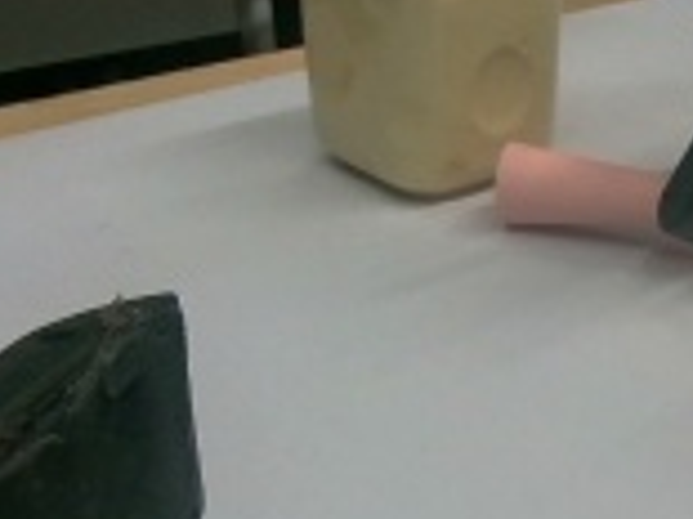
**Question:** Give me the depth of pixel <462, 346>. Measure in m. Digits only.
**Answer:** 0.298

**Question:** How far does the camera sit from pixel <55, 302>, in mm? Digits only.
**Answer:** 337

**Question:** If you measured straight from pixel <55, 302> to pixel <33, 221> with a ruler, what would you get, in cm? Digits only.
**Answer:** 6.5

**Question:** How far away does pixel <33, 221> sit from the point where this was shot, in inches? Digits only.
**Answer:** 15.4

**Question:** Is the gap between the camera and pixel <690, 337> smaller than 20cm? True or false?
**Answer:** false

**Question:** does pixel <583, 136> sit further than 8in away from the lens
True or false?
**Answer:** true

